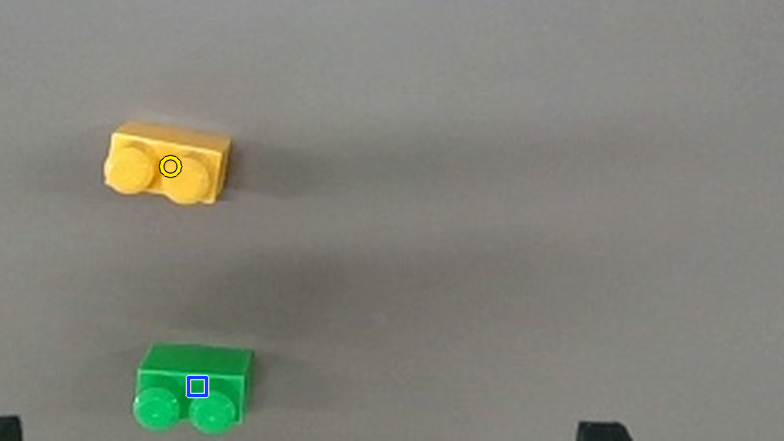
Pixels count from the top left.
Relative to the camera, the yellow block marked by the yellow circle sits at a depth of 512 mm.
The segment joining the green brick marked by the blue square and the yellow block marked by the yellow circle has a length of 136 mm.
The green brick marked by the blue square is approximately 65 mm in width.
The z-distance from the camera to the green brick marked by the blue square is 546 mm.
